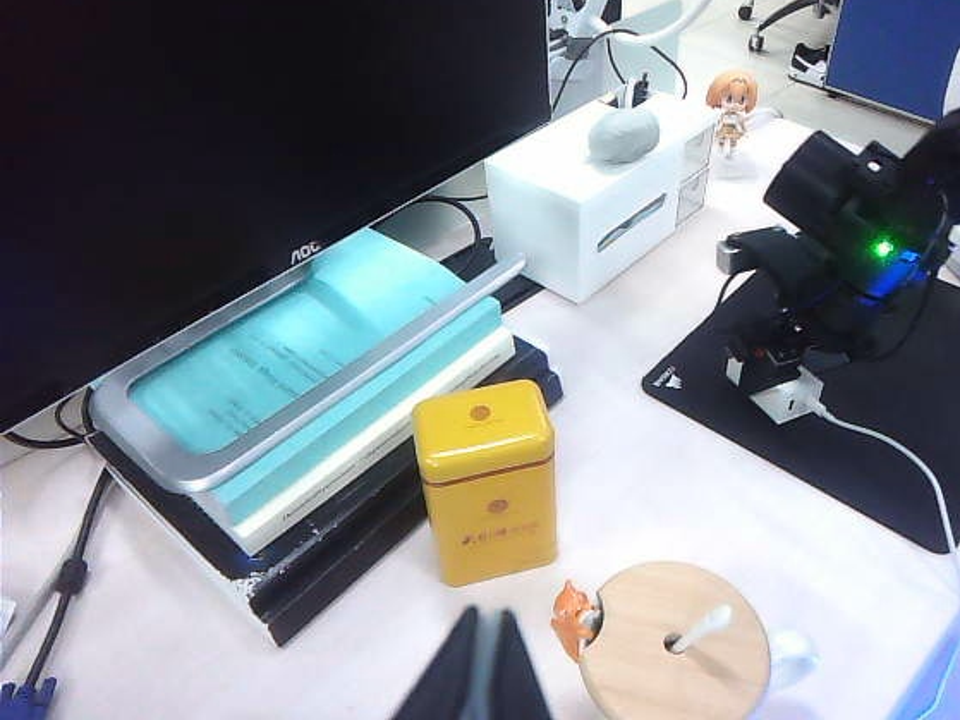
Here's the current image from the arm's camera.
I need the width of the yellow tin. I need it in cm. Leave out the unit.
8.2
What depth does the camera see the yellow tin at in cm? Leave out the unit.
47.4
